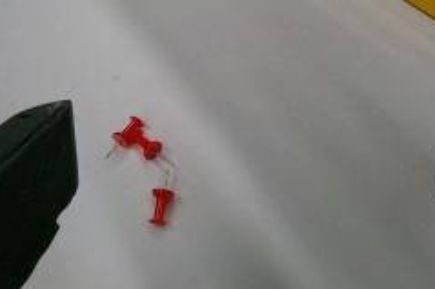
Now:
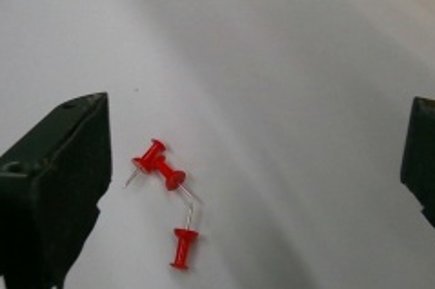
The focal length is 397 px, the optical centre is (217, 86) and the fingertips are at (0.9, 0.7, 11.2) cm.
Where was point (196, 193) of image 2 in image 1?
[172, 161]
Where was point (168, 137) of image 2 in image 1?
[145, 115]
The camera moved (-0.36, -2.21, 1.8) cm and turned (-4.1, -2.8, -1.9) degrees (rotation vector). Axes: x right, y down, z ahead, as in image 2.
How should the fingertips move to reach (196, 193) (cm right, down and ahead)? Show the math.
Same point in image 1: (172, 161)
Lens distortion: small
Corrected for the turn = (172, 161) rotated by (4.1, 2.8, 1.9) degrees = (190, 130)
Parallax in y = 130 - 193 = -63 px
Pixels from centre = 130 - 86 = 44 px
Depth = (focal length * move down - pixels from centre * move ahead) / parallax = (397 * (-2.21) - 44 * 1.8) / (-63) = (-877.37 - 79.2) / (-63) = -956.57 / (-63) = 15.2 cm
Right of the camera = (x - centre x) * depth / focal length = (196 - 217) * 15.2 / 397 = -0.8 cm
Down from the camera = (y - centre y) * depth / focal length = (193 - 86) * 15.2 / 397 = 4.1 cm
From the fingertips = (right, down, depth) - fingertips = (-0.8, 4.1, 15.2) - (0.9, 0.7, 11.2) = (-1.7, 3.4, 4.0) cm
Between the fingers? no
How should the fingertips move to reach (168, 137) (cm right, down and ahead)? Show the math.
Same point in image 1: (145, 115)
Lens distortion: small
Corrected for the turn = (145, 115) rotated by (4.1, 2.8, 1.9) degrees = (165, 84)
Parallax in y = 84 - 137 = -53 px
Pixels from centre = 84 - 86 = -2 px
Depth = (focal length * move down - pixels from centre * move ahead) / parallax = (397 * (-2.21) - (-2) * 1.8) / (-53) = (-877.37 - (-3.6)) / (-53) = -873.77 / (-53) = 16.5 cm
Right of the camera = (x - centre x) * depth / focal length = (168 - 217) * 16.5 / 397 = -2.0 cm
Down from the camera = (y - centre y) * depth / focal length = (137 - 86) * 16.5 / 397 = 2.1 cm
From the fingertips = (right, down, depth) - fingertips = (-2.0, 2.1, 16.5) - (0.9, 0.7, 11.2) = (-2.9, 1.4, 5.3) cm
Between the fingers? no
